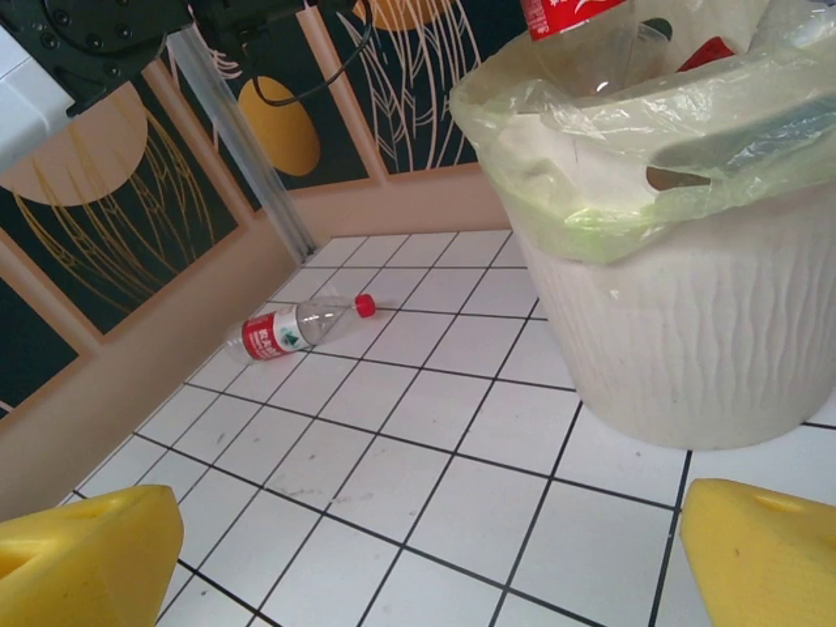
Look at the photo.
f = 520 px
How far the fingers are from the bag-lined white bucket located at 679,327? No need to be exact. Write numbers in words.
Eleven inches
